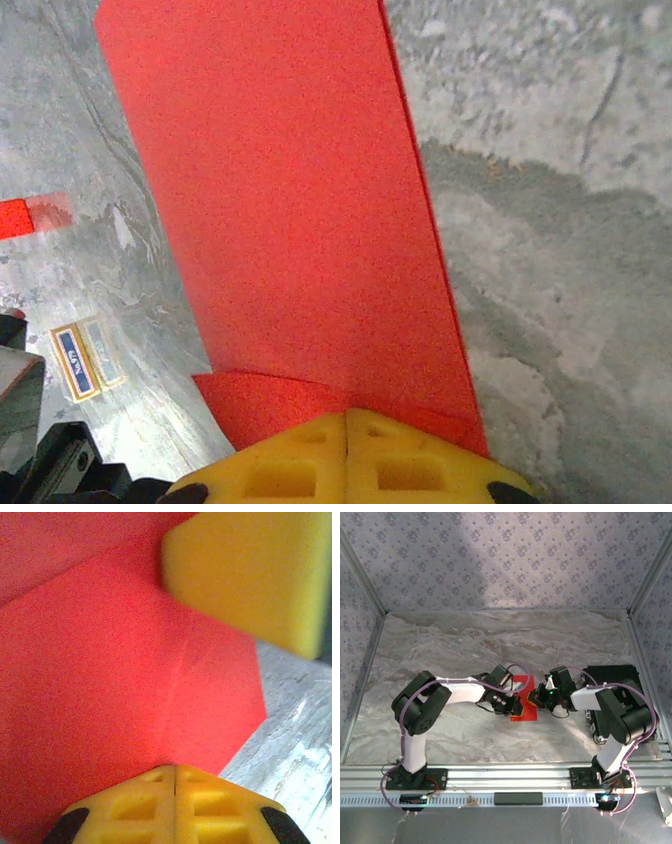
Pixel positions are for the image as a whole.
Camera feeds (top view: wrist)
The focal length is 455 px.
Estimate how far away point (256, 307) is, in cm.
11.2
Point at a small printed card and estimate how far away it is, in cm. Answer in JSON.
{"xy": [81, 357], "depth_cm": 35.0}
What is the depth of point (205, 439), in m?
0.18
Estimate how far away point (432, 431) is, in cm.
7.7
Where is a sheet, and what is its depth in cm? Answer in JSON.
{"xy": [296, 191], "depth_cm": 8.6}
